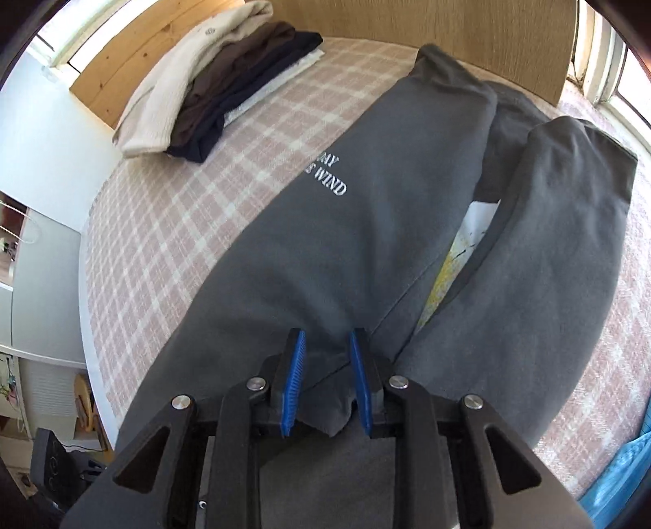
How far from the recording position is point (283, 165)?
0.575ft

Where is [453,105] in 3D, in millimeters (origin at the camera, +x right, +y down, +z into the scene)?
(91, -120, 133)

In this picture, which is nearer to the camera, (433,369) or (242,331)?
(433,369)

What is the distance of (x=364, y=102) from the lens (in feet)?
0.562

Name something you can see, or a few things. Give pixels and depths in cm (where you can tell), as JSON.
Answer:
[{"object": "pink-and-white checked blanket", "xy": [171, 227], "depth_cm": 20.8}, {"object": "wooden headboard", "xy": [447, 24]}]

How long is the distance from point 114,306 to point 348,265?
11.24 inches

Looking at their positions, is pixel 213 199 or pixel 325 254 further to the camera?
pixel 213 199

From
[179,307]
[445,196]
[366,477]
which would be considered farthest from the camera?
[179,307]

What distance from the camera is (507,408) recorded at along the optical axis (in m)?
0.080

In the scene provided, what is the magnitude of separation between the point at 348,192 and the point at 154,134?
0.228 meters

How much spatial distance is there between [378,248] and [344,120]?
0.392ft

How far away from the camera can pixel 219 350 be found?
5.03 inches

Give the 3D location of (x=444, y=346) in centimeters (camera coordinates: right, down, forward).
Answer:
(5.4, 3.4, 10.2)

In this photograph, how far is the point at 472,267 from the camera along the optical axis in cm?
11.1

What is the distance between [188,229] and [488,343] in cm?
23.1

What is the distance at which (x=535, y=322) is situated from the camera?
3.49 inches

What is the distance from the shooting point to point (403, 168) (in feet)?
0.422

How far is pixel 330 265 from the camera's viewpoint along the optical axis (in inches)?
4.89
